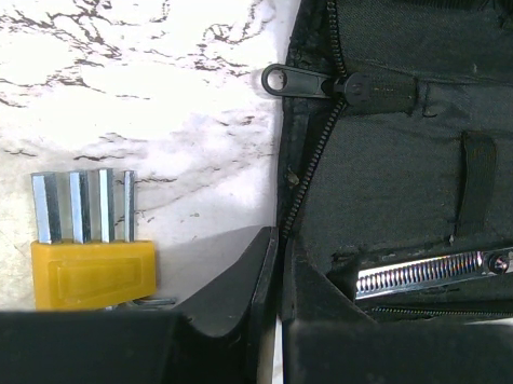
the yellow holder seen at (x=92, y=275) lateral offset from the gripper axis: 54 mm to the left
